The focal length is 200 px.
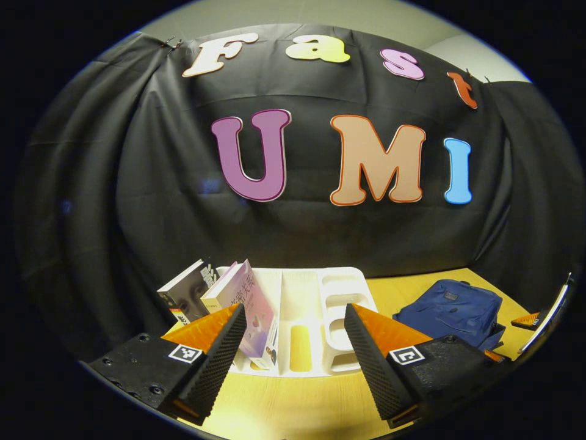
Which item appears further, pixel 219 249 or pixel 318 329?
pixel 219 249

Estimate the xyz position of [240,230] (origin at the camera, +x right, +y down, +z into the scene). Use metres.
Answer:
(-0.175, 0.039, 0.630)

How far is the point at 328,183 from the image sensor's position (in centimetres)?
55.2

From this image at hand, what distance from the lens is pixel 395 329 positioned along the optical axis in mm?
90

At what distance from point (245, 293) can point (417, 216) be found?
61.0 cm

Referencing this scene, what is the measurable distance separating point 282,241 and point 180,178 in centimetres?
41.6

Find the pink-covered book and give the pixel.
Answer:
(249, 299)

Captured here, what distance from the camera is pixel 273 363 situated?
30.1 centimetres

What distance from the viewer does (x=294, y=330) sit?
16.85 inches

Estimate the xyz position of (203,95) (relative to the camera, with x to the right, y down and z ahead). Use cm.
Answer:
(-28.8, -45.3, 45.5)

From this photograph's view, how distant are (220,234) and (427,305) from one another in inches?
27.21

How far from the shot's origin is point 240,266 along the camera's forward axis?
0.34 m

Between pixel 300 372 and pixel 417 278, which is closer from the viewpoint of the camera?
pixel 300 372

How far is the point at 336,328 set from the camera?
10.68 inches

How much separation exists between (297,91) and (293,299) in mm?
641

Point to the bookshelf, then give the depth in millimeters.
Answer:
(311, 318), 457 millimeters

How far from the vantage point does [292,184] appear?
557 millimetres

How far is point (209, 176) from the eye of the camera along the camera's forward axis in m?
0.56

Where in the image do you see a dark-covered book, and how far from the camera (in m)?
(185, 296), 0.262 m

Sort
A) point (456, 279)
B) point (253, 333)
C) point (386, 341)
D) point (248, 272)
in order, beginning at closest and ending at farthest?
point (386, 341)
point (253, 333)
point (248, 272)
point (456, 279)
